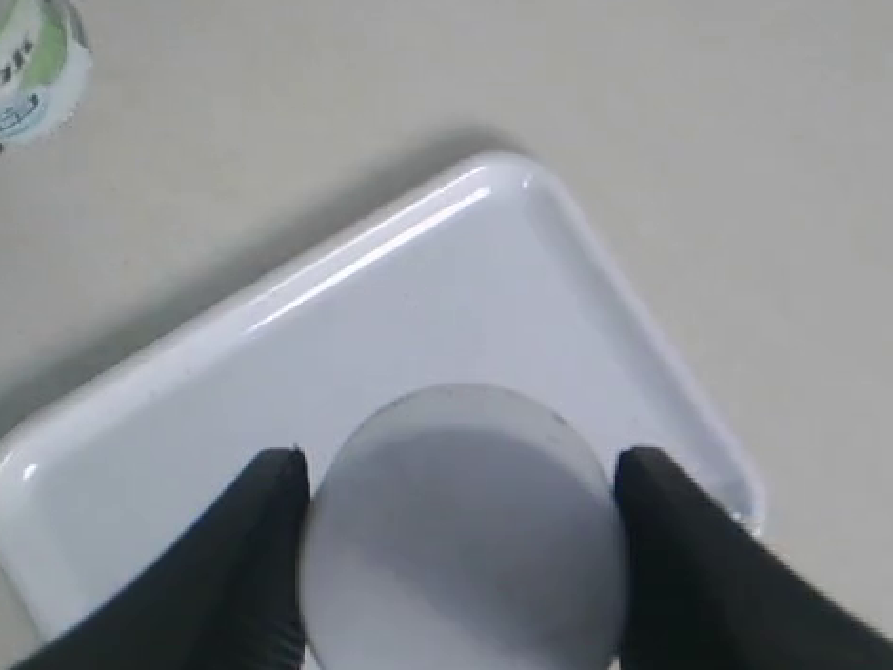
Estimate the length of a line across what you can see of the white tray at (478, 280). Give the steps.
True size ~ 25.8 cm
Opposite edges: (11, 434), (662, 336)
Apparent size = sqrt((662 - 11)**2 + (434 - 336)**2) = 658 px
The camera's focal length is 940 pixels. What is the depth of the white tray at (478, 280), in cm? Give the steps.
Depth = focal length * true size / apparent size = 940 * 25.8 / 658 = 36.9 cm
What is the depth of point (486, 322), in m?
0.389
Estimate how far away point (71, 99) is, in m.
0.372
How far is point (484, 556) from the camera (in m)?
0.106
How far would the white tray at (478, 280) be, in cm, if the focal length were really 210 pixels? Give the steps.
Depth = focal length * true size / apparent size = 210 * 25.8 / 658 = 8.2 cm
